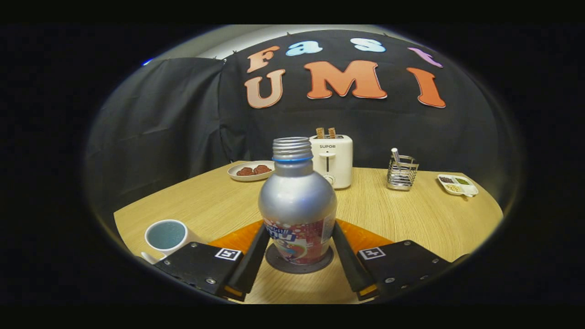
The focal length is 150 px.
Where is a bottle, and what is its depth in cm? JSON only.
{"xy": [297, 201], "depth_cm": 10.2}
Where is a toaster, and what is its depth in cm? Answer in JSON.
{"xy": [333, 160], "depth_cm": 38.8}
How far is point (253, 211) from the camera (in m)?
0.330
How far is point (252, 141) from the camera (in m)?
0.902
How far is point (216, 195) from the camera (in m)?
0.405
